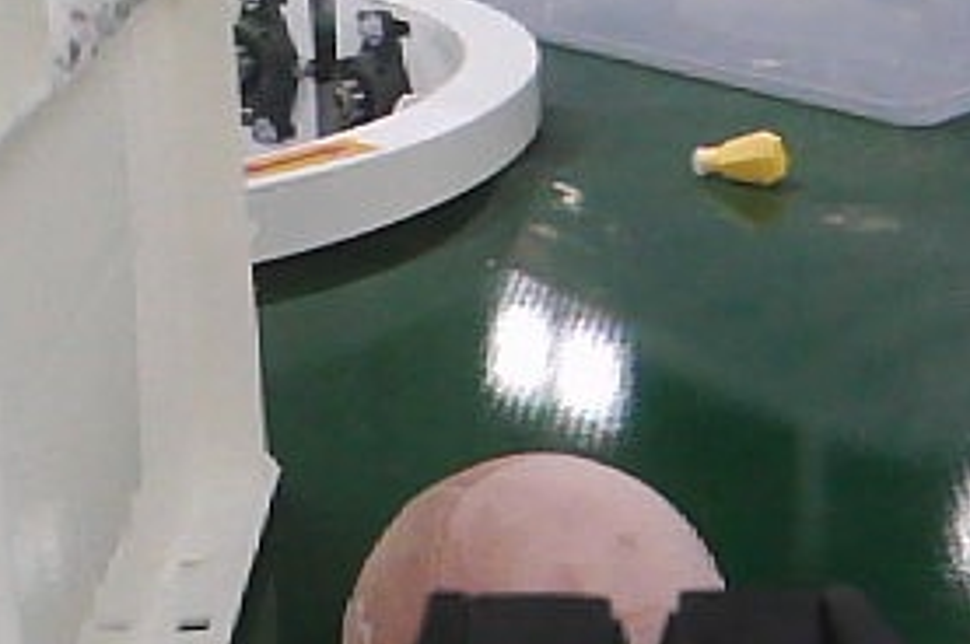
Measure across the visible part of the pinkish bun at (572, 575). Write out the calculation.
Actual size ≈ 7.6 cm
Opposite edges: (344, 615), (709, 552)
Size in the image = √((709 - 344)² + (615 - 552)²) = 370 px
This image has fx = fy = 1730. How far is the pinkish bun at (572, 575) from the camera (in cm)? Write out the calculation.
Distance from the camera = focal length × actual size / size in the image = 1730 × 7.6 / 370 = 35.5 cm
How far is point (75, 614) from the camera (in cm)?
36.9
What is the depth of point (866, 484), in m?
0.53
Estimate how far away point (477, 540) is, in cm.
35.3
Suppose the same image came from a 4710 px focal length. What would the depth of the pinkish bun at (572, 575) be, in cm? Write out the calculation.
Distance from the camera = focal length × actual size / size in the image = 4710 × 7.6 / 370 = 96.7 cm
